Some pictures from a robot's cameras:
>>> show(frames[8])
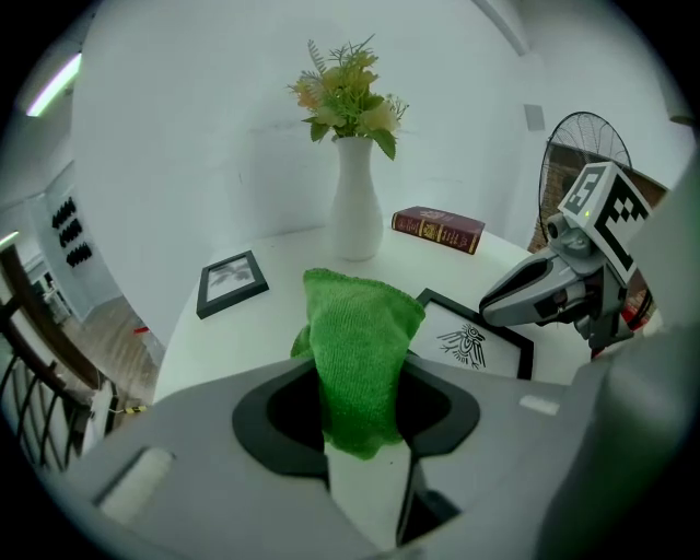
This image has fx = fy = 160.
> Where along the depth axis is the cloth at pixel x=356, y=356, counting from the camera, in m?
0.082 m
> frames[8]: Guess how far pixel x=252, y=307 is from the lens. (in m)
0.210 m
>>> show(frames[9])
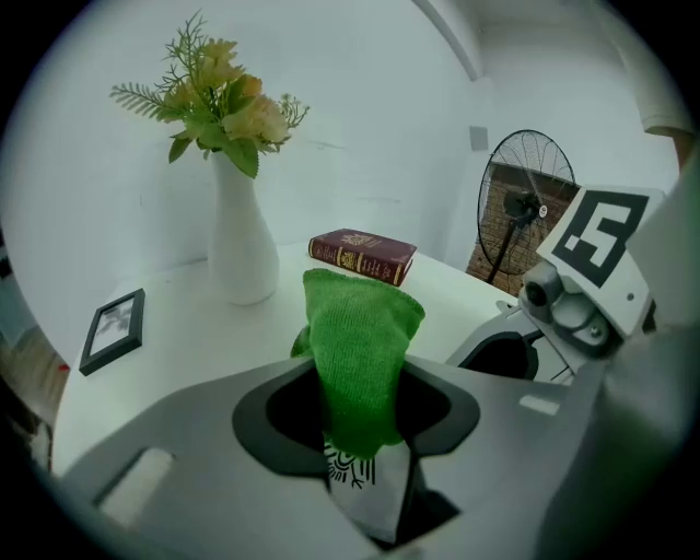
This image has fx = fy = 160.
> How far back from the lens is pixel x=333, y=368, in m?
0.070 m
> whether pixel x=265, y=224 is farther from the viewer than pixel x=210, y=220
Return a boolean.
false
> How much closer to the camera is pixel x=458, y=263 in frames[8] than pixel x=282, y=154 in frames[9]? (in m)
0.045 m
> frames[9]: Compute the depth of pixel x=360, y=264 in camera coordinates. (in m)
0.325 m
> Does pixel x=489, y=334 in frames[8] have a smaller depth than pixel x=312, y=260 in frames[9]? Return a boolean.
true
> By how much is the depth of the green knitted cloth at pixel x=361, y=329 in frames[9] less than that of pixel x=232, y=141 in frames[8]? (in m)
0.194 m
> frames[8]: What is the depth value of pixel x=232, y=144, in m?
0.272 m
